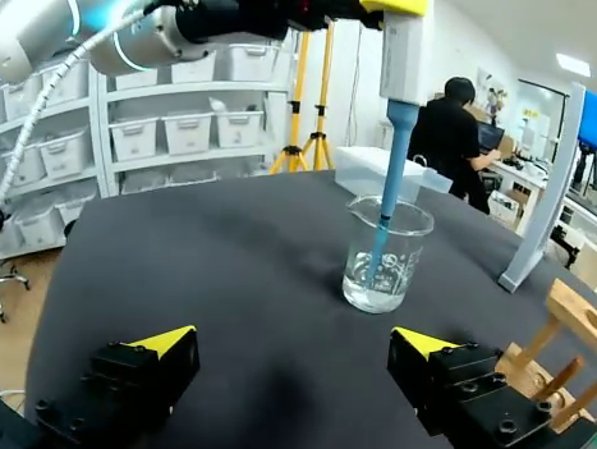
greater camera distance (point (373,157), point (307,101)): point (307,101)
sensor-to-point (226,51) distance (centimetres): 136
3D dist point (307,101) to point (226,51) (centimetres): 90
camera-to-point (473,165) distance (centimetres): 137
Euclidean point (416,19)–point (473,165) (centimetres): 162
distance camera to point (230,188) (centimetres): 43
point (442,113) depth (centimetres): 129
